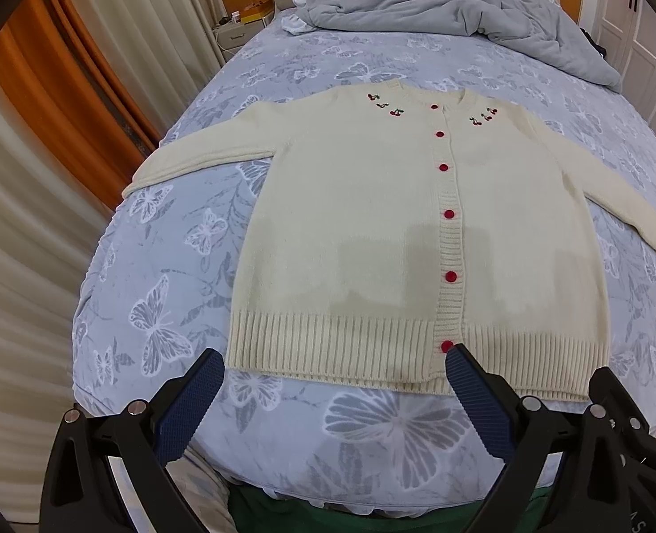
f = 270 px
Q1. checking depth order, point [290, 494] or point [317, 161] nearer the camera?
(a) point [317, 161]
(b) point [290, 494]
A1. (b) point [290, 494]

Q2. Point [188, 357] is how far from the camera?
(a) 113.3 cm
(b) 57.3 cm
(c) 29.0 cm
A2. (c) 29.0 cm

Q3. How far is point [290, 494] located from point [372, 386]?
(a) 15.8 cm
(b) 160.5 cm
(c) 74.2 cm
(d) 34.3 cm
A3. (a) 15.8 cm

Q4. How far is point [372, 386] from me, looking through this camera?
(a) 52.4 cm
(b) 24.8 cm
A4. (b) 24.8 cm

Q5. Looking at this photo, what's the depth of point [454, 334]?
(a) 24.5 cm
(b) 42.7 cm
A5. (a) 24.5 cm

Q6. What is the distance between point [173, 324] and point [454, 334], measured point to point?
(a) 60.3 cm
(b) 33.4 cm
A6. (b) 33.4 cm

Q7. i need the depth for point [173, 324]
(a) 15.5 cm
(b) 3.9 cm
(c) 7.7 cm
(d) 31.2 cm
A7. (d) 31.2 cm

Q8. Say the depth of point [567, 299].
(a) 24.3 cm
(b) 13.0 cm
A8. (a) 24.3 cm

